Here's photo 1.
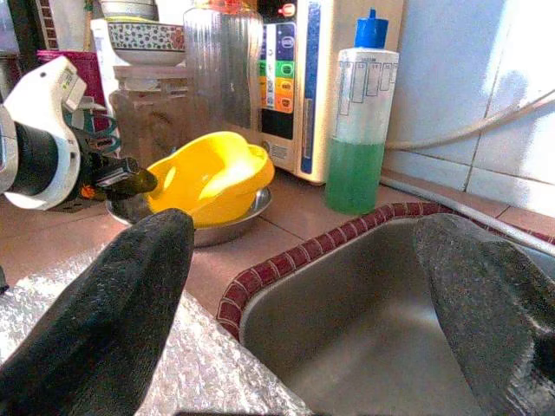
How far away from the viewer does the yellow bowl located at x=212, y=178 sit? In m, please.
approx. 0.374 m
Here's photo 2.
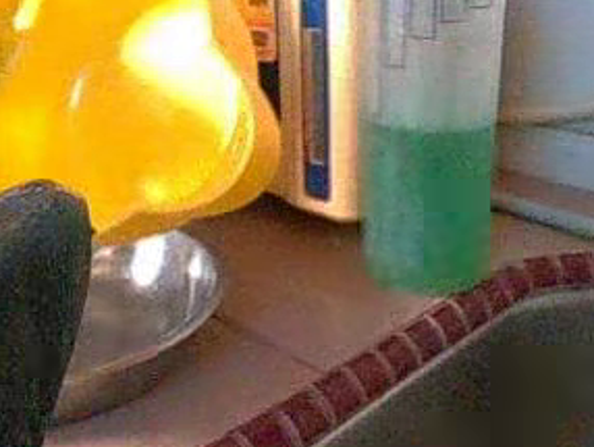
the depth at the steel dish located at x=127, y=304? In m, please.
approx. 0.387 m
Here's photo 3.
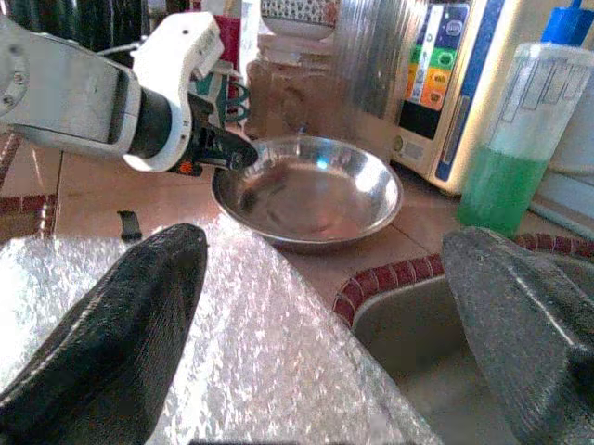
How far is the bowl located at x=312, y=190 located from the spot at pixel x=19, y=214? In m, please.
approx. 0.260 m
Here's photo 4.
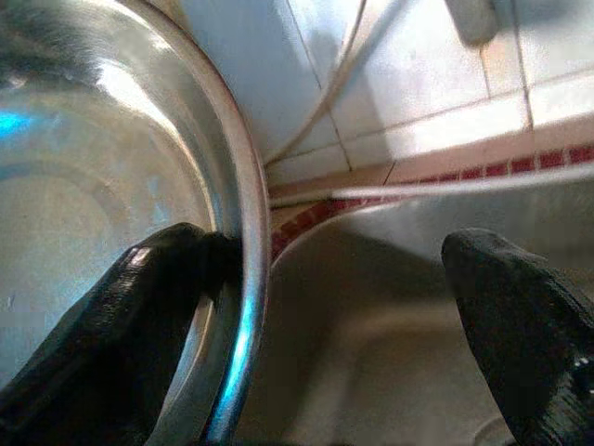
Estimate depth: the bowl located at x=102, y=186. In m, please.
approx. 0.127 m
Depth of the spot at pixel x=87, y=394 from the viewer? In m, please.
approx. 0.055 m
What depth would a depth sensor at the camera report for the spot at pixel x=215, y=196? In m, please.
approx. 0.109 m
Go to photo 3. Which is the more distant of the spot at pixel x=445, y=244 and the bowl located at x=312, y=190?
the bowl located at x=312, y=190
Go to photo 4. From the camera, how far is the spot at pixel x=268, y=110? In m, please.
approx. 0.461 m
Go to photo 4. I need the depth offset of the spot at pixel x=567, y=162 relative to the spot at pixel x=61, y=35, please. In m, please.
approx. 0.169 m
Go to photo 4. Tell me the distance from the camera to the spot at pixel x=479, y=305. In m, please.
approx. 0.082 m
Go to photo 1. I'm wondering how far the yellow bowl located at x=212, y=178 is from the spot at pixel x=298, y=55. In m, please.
approx. 0.172 m
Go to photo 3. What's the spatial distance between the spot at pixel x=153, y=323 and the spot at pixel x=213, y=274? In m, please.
approx. 0.173 m
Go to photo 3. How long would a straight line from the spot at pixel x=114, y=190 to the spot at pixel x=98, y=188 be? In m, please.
approx. 0.017 m
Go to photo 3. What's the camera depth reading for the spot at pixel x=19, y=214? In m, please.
approx. 0.319 m
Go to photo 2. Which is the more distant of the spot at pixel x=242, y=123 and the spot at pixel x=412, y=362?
the spot at pixel x=412, y=362
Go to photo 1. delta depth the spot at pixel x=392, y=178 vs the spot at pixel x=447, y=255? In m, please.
approx. 0.396 m
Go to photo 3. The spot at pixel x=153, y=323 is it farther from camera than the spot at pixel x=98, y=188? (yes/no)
no
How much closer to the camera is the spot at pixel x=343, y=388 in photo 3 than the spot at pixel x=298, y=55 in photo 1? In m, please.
0.230 m
